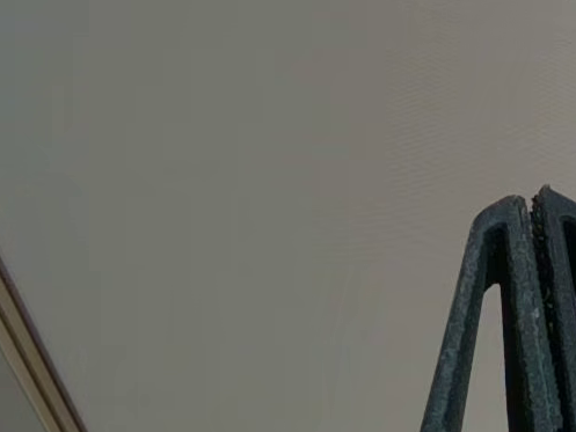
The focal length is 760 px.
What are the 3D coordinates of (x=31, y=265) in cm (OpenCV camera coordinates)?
(-20.0, 4.1, 66.6)

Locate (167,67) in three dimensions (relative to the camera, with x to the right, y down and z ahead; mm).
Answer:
(-75, -96, 529)

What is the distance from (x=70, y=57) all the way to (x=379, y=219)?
23.1 centimetres

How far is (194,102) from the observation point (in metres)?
0.538

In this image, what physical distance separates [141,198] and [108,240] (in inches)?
2.17

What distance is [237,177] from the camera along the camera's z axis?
0.564 meters

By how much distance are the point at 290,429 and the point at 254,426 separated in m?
0.034

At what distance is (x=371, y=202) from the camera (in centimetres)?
54.7

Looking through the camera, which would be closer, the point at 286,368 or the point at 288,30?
the point at 288,30

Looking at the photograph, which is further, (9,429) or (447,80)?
(9,429)

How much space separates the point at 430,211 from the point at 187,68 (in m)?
0.189

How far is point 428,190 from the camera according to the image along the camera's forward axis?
0.529 metres

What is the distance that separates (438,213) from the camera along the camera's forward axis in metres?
0.538

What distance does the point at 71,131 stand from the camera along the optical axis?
0.579m

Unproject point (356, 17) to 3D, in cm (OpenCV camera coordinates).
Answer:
(4.3, -12.2, 47.4)

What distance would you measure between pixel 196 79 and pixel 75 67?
8.1cm

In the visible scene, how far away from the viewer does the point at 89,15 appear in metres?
0.523

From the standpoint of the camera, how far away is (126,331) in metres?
0.684

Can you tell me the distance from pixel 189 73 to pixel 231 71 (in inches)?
1.11

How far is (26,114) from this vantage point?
58.0 centimetres

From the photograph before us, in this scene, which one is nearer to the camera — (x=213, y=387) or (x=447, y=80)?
(x=447, y=80)
